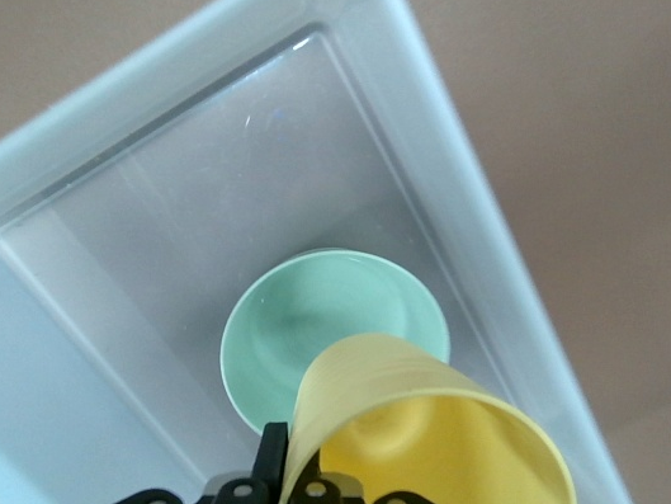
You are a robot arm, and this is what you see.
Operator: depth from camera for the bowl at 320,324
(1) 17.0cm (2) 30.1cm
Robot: (2)
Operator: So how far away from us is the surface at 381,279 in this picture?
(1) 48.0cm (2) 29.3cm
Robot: (2)
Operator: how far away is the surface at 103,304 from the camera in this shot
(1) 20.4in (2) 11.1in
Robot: (2)
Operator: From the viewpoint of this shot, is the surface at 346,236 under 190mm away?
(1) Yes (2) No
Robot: (2)
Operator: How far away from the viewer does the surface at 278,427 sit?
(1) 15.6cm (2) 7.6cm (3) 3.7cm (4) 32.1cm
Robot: (1)
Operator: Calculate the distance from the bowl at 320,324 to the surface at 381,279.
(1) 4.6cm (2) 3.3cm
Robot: (1)
